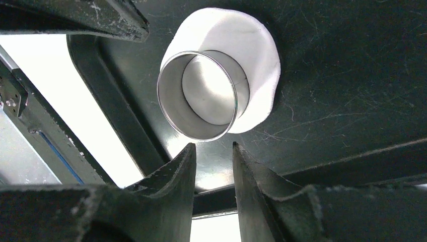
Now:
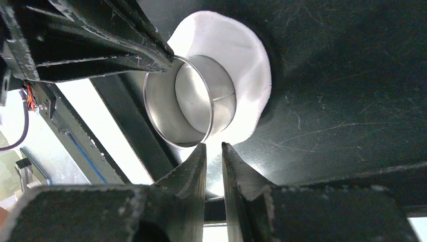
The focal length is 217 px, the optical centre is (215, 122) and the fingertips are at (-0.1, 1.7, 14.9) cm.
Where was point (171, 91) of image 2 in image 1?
[179, 87]
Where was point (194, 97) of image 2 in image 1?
[204, 91]
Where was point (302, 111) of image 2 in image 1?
[295, 104]
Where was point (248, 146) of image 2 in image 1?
[244, 138]
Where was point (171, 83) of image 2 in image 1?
[178, 81]
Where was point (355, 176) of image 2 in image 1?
[340, 160]
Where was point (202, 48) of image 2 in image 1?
[210, 44]
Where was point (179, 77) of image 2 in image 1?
[186, 74]
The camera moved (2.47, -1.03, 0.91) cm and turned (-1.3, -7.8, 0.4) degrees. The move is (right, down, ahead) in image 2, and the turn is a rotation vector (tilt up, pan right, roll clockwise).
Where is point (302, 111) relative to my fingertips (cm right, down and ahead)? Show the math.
Same point in image 1: (295, 104)
Lens distortion: small
With the camera's turn undone = (295, 104) rotated by (1.3, 7.8, -0.4) degrees = (331, 97)
Shift in x = 331 - 302 = 29 px
Pixels from centre = 331 - 215 = 116 px
Depth = (focal length * move right - pixels from centre * move ahead) / shift = (217 * 2.47 - 116 * 0.91) / 29 = (535.99 - 105.56) / 29 = 430.43 / 29 = 14.8 cm
Right of the camera = (x - centre x) * depth / focal length = (302 - 215) * 14.8 / 217 = 5.9 cm
Down from the camera = (y - centre y) * depth / focal length = (111 - 122) * 14.8 / 217 = -0.8 cm
Offset = (right, down, depth) - fingertips = (5.9, -0.8, 14.8) - (-0.1, 1.7, 14.9) = (6.0, -2.5, -0.1) cm
Between the fingers? no
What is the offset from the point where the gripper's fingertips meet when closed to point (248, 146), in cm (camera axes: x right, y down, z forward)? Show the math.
Same point in image 1: (244, 138)
Lens distortion: small
With the camera's turn undone = (244, 138) rotated by (1.3, 7.8, -0.4) degrees = (275, 133)
Shift in x = 275 - 248 = 27 px
Pixels from centre = 275 - 215 = 60 px
Depth = (focal length * move right - pixels from centre * move ahead) / shift = (217 * 2.47 - 60 * 0.91) / 27 = (535.99 - 54.6) / 27 = 481.39 / 27 = 17.8 cm
Right of the camera = (x - centre x) * depth / focal length = (248 - 215) * 17.8 / 217 = 2.7 cm
Down from the camera = (y - centre y) * depth / focal length = (146 - 122) * 17.8 / 217 = 2.0 cm
Offset = (right, down, depth) - fingertips = (2.7, 2.0, 17.8) - (-0.1, 1.7, 14.9) = (2.8, 0.3, 2.9) cm
Between the fingers? no
